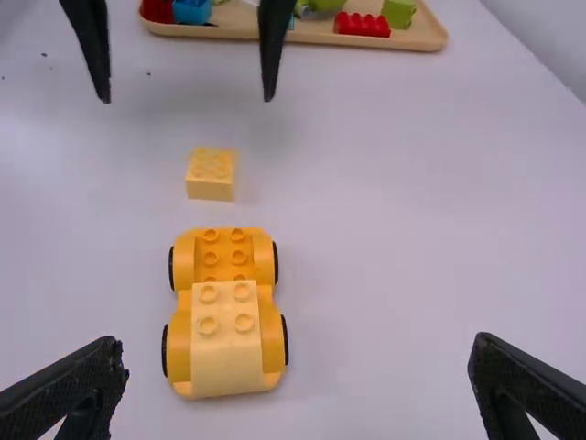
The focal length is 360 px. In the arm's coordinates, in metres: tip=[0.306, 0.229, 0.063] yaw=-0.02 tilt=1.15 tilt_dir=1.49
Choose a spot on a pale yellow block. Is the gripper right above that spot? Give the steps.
Pale yellow block: pixel (226, 340)
Spot straight below the gripper: (269, 430)
Error right in the picture ≈ -0.024 m
Error up in the picture ≈ 0.030 m
Picture right, in the arm's axes = (cos(yaw), sin(yaw)) = (cos(-0.02), sin(-0.02)) = (1.000, -0.020)
Picture up, in the arm's axes = (-sin(yaw), cos(yaw)) = (0.020, 1.000)
Move = error right × picture right + error up × picture up = -0.024 × (1.000, -0.020) + 0.030 × (0.020, 1.000) = (-0.023, 0.030) m
Goal = tip + move = (0.306, 0.229) + (-0.023, 0.030) = (0.283, 0.259) m
Length of the move = √((-0.023)² + 0.030²) = 0.038 m
Lined up (within 0.02 m)? 0.038 ≥ 0.02, so no
